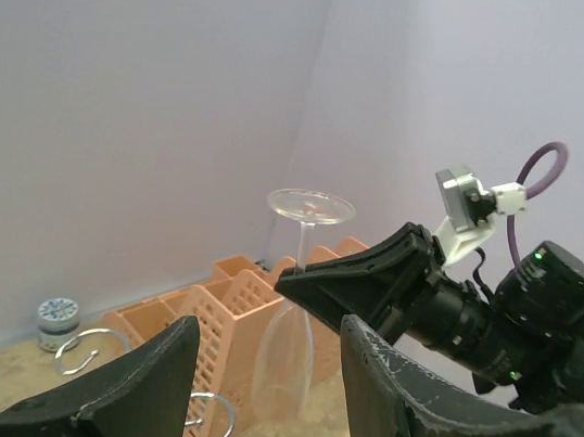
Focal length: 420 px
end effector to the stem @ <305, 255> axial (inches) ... 6.0
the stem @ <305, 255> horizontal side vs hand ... right
